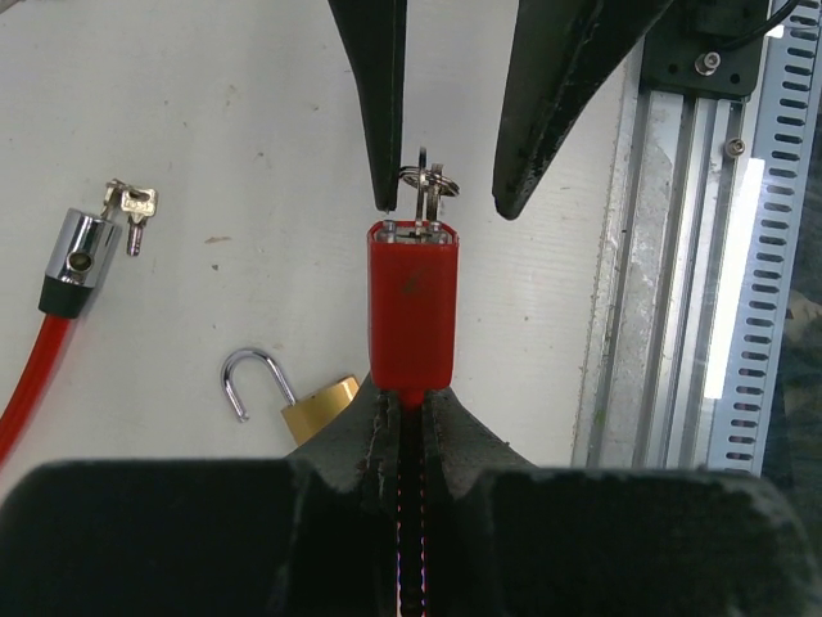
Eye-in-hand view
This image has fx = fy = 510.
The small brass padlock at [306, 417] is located 16.2cm from the end effector's fingertips.
